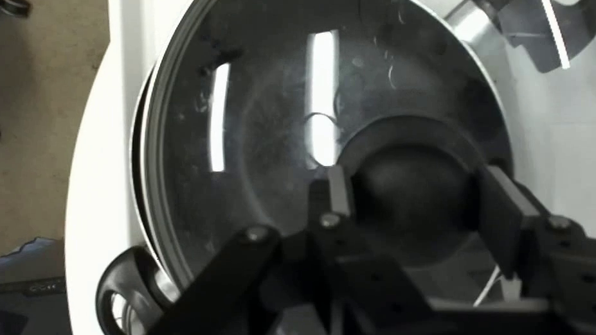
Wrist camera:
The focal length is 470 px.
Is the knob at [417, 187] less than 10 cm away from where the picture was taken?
no

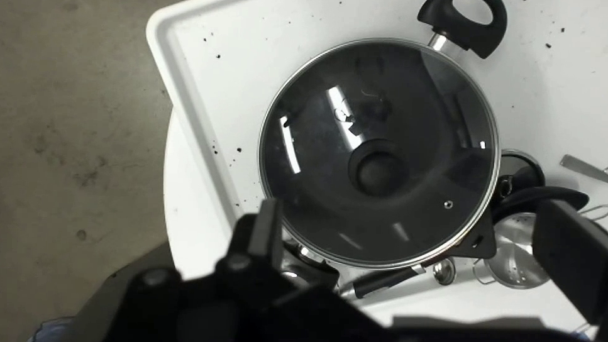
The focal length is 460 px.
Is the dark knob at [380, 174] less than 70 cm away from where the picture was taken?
yes

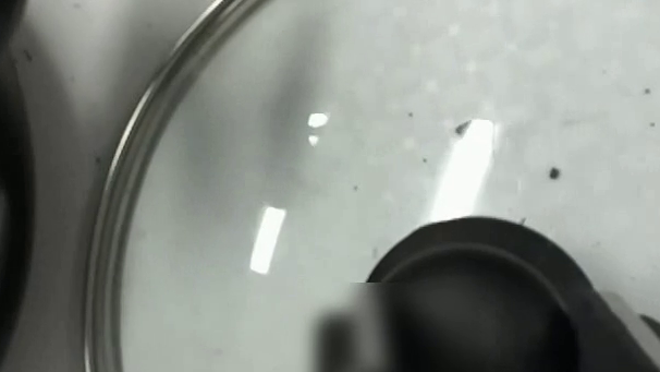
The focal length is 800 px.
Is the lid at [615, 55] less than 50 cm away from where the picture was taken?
yes

